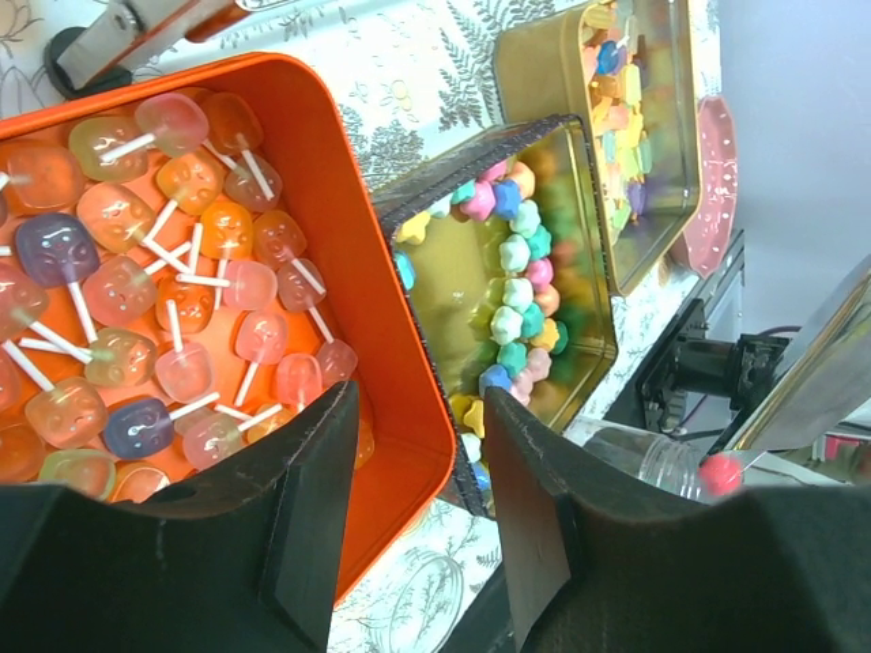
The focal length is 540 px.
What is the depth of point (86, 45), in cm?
14.5
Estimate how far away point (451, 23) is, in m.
0.29
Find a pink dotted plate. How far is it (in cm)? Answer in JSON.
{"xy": [700, 248], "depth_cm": 61.6}
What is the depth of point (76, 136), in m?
0.17
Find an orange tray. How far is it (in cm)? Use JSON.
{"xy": [306, 146], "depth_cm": 19.4}
